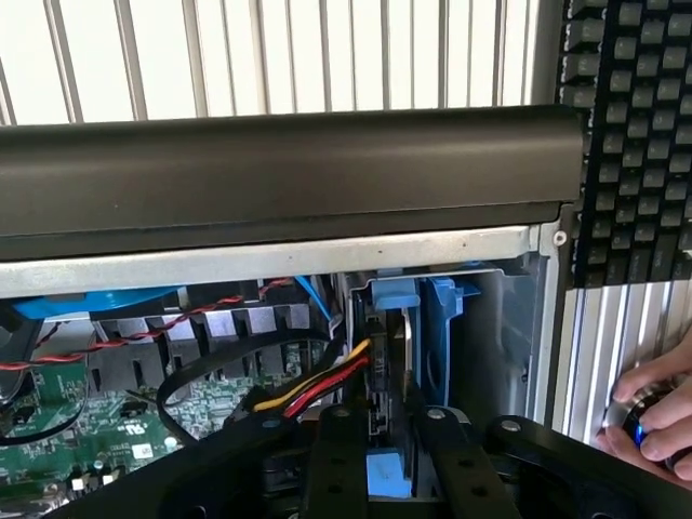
What distance separates the surface at [501, 433] from the camera? No need to be exact.
Somewhere near 4 inches.

Order the surface at [48, 443] and the small dark knob located at [639, 421] by distance to the camera: which is closest?
Should be the surface at [48, 443].

Quick one: depth of the surface at [588, 329]? No need to be exact.
Roughly 14 inches from the viewpoint.

How far does the surface at [255, 142] lie from the point of view of this shot? No need to be exact.
Looks like 5 inches.

The disk located at [380, 368] — depth? No need to be exact.
It's 7 inches away.

I'm trying to figure out if the surface at [228, 343] or the surface at [402, 169] is closer to the camera. Which?
The surface at [402, 169] sits closer.

How far off is the small dark knob located at [639, 421] from the surface at [255, 142]? No need to be exact.
My estimate is 16 inches.

Where along the depth axis is the surface at [49, 186], counting from the camera? No need to be exact.
Estimated at 5 inches.

